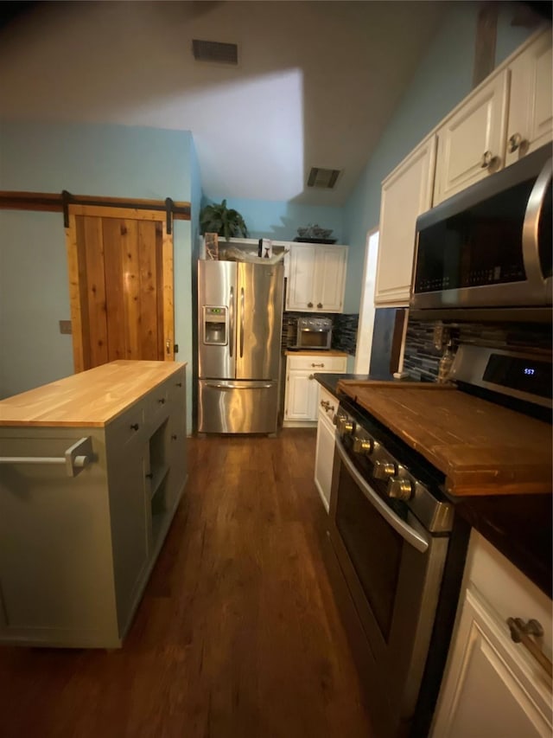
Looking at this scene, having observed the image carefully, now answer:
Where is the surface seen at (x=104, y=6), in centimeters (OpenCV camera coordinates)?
(-94, -197, 155)

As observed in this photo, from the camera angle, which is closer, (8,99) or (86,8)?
(86,8)

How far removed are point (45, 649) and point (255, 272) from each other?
2.67 m

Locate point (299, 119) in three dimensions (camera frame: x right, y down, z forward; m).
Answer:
(0.19, -2.07, 2.36)

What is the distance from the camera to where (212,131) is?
2510mm

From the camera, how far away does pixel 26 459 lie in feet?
2.89

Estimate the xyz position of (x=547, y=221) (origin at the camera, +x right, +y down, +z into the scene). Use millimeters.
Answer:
(649, -352, 680)

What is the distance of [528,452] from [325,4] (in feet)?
7.56

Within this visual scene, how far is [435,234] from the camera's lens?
1139 millimetres

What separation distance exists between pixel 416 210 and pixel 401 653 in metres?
1.67

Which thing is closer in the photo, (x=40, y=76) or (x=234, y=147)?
(x=40, y=76)

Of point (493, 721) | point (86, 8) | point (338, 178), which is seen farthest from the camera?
point (338, 178)

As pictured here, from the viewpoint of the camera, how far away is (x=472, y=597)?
0.61 metres

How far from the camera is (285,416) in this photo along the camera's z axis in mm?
3318

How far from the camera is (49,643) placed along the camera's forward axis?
105 centimetres

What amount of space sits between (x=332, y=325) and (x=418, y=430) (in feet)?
9.18

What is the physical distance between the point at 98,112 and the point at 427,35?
2.42 meters

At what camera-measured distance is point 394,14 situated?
1562mm

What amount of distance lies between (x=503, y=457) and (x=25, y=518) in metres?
1.43

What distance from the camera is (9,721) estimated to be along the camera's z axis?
0.90 meters

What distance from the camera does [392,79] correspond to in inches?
77.4

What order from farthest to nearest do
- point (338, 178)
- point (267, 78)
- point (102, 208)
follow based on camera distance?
point (338, 178)
point (102, 208)
point (267, 78)
